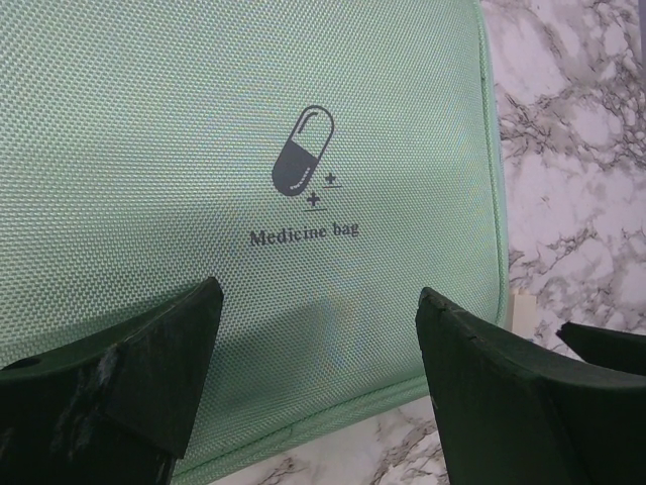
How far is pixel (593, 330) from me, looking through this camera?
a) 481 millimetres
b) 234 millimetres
b) 234 millimetres
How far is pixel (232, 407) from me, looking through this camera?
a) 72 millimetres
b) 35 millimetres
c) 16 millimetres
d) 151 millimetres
d) 151 millimetres
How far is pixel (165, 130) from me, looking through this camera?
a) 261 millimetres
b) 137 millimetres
b) 137 millimetres
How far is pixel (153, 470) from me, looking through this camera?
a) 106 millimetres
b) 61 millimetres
a) 106 millimetres
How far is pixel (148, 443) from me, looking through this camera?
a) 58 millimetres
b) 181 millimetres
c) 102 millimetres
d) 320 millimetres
c) 102 millimetres
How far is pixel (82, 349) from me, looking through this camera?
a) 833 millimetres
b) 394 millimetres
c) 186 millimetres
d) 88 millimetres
d) 88 millimetres
